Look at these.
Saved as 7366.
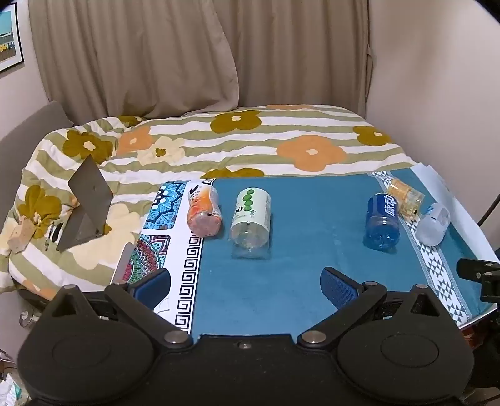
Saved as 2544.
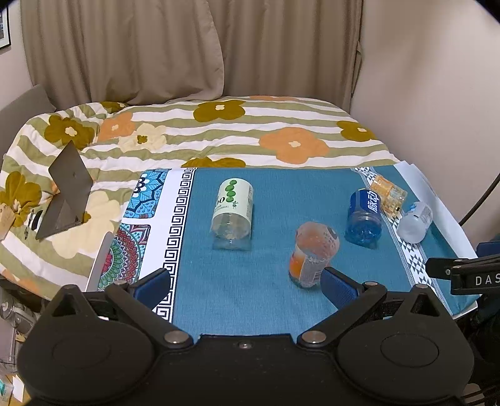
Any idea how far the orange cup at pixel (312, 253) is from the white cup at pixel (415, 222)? 25.2 cm
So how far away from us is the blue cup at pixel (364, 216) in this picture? 35.0 cm
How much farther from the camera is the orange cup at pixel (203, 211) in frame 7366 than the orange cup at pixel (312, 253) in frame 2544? 11.1 cm
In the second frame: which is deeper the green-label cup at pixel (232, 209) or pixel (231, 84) Pixel (231, 84)
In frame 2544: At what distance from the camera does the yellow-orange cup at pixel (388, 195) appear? 40.2 cm
